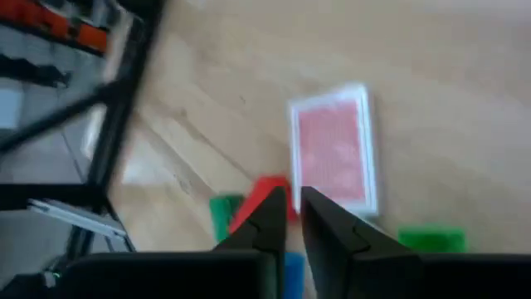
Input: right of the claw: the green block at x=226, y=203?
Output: No
